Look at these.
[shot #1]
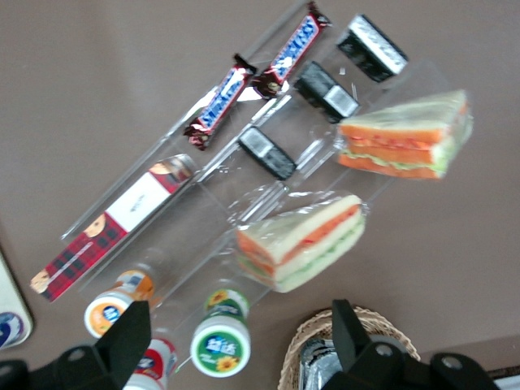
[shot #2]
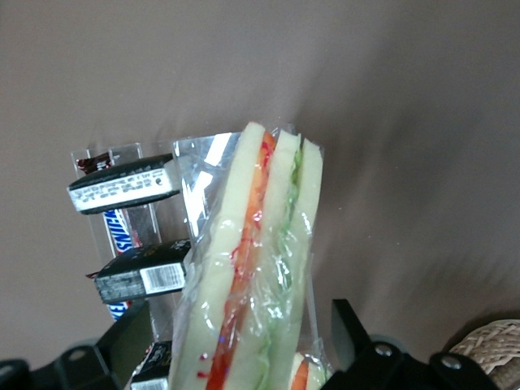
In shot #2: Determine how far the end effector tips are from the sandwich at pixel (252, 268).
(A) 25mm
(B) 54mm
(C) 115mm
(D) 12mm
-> A
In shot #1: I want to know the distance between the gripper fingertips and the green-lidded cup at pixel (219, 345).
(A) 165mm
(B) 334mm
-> A
